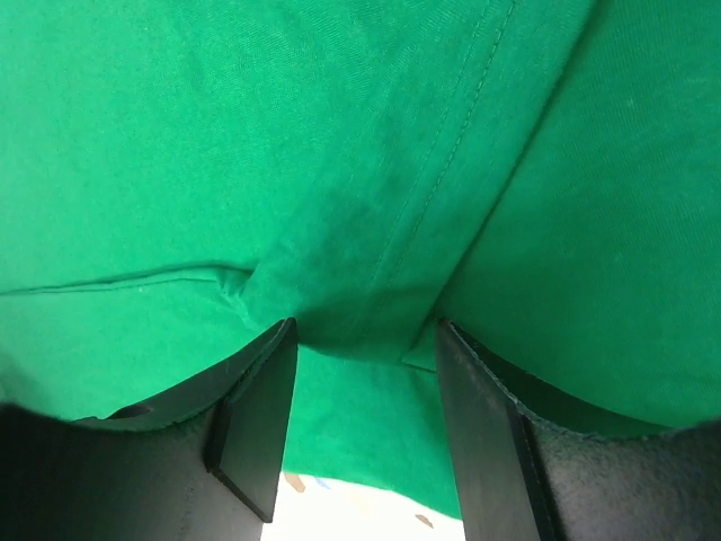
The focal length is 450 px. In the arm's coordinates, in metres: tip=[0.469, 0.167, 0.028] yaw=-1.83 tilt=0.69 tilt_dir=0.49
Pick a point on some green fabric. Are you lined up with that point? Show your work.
Green fabric: at (366, 169)
Spot straight below the gripper: (380, 317)
Error right in the image ≈ -0.004 m
Error up in the image ≈ 0.052 m
Image right, in the arm's axes = (cos(yaw), sin(yaw)) = (cos(-1.83), sin(-1.83)) = (-0.256, -0.967)
Image up, in the arm's axes = (-sin(yaw), cos(yaw)) = (0.967, -0.256)
Move = error right * image right + error up * image up = -0.004 * (-0.256, -0.967) + 0.052 * (0.967, -0.256) = (0.051, -0.009) m
Goal = tip + move = (0.469, 0.167) + (0.051, -0.009) = (0.520, 0.158) m
Distance to move = sqrt(0.051^2 + (-0.009)^2) = 0.052 m
Lined up (within 0.02 m)? 0.052 >= 0.02, so no
